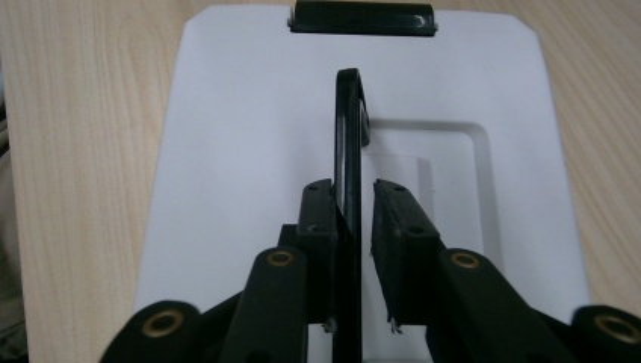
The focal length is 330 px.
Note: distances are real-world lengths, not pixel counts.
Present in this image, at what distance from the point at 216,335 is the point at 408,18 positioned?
0.490 feet

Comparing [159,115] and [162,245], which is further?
[159,115]

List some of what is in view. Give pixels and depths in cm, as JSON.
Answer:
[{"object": "lid", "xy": [242, 152], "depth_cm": 13.6}]

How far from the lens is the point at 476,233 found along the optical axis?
0.445 feet

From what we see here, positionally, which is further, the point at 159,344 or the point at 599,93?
the point at 599,93

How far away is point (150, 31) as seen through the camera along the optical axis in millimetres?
183

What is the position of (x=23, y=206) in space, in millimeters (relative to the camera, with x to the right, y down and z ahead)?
(-142, 12, 157)

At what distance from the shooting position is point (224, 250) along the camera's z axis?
0.128 metres

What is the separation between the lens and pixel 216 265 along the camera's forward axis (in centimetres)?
12.6

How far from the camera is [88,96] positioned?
6.79 inches

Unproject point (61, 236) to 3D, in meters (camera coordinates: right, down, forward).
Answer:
(-0.122, 0.026, 0.154)

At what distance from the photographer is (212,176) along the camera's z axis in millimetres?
134

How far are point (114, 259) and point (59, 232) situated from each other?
3.0 cm

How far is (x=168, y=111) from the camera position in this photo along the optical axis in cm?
14.2

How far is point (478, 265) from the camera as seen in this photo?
0.067 meters

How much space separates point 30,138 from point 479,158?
0.218 m

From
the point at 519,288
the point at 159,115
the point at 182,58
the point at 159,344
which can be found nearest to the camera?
the point at 159,344

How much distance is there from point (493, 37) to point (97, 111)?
0.658 feet
